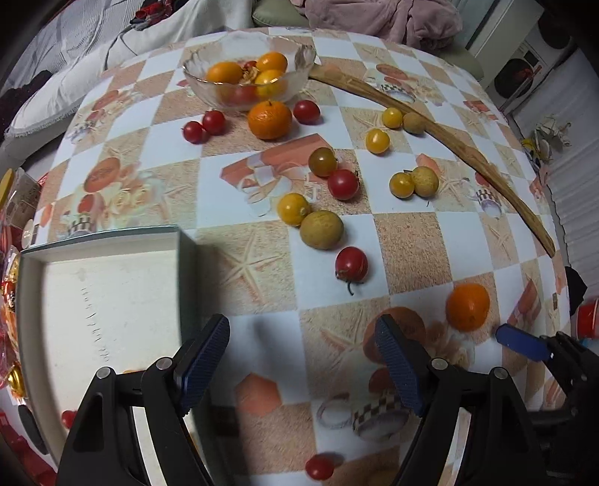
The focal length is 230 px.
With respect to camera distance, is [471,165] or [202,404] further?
[471,165]

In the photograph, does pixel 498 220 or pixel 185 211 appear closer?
pixel 185 211

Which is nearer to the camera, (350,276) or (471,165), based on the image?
(350,276)

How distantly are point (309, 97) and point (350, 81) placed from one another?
60 mm

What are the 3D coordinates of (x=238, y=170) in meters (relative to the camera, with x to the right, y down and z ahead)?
(-0.049, -0.067, 0.168)

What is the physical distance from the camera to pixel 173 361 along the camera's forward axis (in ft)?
0.234

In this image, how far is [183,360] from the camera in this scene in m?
0.072

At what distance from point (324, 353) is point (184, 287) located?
96mm

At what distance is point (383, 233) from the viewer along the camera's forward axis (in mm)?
168

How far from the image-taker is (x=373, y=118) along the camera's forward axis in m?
0.203

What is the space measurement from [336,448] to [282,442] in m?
0.040

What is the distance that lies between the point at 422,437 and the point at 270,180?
0.576ft

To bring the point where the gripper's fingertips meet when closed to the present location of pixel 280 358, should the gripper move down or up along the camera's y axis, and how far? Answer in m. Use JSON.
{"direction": "down", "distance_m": 0.032}

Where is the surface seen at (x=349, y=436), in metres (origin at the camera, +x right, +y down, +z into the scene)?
(0.035, 0.131, 0.127)

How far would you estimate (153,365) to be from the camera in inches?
2.60

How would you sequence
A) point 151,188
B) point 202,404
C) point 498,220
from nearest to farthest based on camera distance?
1. point 202,404
2. point 151,188
3. point 498,220

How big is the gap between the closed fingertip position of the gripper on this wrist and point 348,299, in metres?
0.039

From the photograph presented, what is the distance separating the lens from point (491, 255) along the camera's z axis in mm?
179

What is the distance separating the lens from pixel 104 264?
0.134m

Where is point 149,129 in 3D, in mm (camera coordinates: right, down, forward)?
(-156, -130, 173)

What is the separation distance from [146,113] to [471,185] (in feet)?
1.223

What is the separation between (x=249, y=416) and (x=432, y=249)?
0.188 metres

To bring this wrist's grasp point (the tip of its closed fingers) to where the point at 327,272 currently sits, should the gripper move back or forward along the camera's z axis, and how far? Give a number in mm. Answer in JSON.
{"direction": "forward", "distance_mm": 25}

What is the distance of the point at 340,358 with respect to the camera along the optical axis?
5.59 inches

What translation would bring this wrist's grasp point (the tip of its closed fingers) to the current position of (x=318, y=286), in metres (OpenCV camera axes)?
(0.011, -0.014, 0.022)

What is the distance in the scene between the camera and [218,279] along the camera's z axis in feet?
0.481

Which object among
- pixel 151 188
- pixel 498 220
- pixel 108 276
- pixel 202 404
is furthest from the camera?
pixel 498 220
